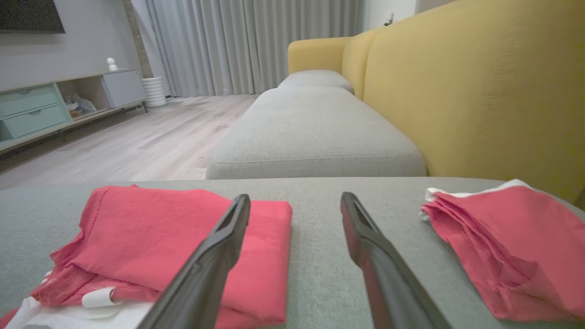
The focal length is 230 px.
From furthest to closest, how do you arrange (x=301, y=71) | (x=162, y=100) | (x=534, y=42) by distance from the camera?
(x=162, y=100) > (x=301, y=71) > (x=534, y=42)

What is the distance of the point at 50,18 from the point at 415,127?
9.675ft

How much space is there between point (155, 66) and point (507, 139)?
12.836 feet

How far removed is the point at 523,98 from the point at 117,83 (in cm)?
303.4

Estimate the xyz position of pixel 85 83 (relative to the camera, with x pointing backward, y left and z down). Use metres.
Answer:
(-2.107, 2.024, -0.970)

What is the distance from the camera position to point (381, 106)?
3.273 ft

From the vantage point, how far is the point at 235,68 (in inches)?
132.79

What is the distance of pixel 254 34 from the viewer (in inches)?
123.37

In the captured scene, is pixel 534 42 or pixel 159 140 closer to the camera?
pixel 534 42

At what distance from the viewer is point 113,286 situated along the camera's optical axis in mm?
166

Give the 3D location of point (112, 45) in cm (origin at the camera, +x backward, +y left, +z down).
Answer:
(-247.0, 206.1, -157.4)

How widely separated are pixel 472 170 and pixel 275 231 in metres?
0.473

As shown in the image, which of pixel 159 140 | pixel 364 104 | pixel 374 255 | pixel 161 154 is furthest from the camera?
pixel 159 140

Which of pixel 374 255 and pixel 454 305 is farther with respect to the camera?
pixel 454 305

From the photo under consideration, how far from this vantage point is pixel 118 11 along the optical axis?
2.504 meters

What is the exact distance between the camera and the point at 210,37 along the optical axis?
3203 mm

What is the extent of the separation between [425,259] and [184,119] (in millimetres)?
2554

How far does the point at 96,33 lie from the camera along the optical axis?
7.434ft

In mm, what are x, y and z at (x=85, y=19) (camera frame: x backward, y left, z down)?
(-2140, 2099, -1658)

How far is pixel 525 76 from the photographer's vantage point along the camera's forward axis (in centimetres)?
35.9

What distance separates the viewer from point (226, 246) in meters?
0.081

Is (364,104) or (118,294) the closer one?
(118,294)

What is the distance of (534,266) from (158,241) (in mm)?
276
